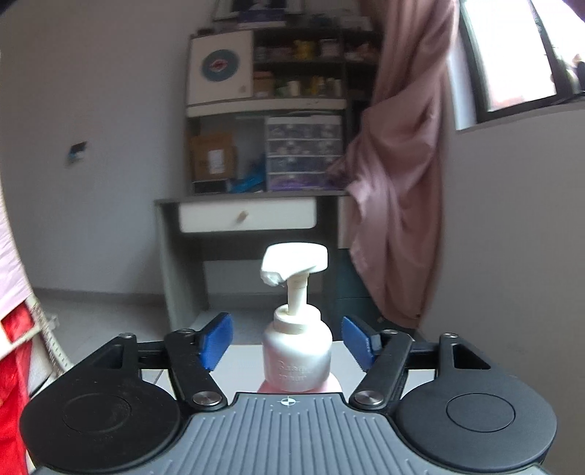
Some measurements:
Query: Output the position of the smooth plastic pump bottle relative to the camera: x, y, z in inches, axes x right, y down, z forward.
Result: 0.1, 1.3, 4.0
